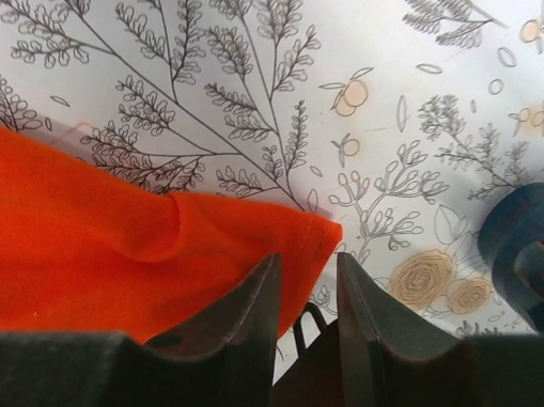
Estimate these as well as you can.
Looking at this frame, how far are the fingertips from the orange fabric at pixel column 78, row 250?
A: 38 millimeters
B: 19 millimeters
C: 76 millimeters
C: 76 millimeters
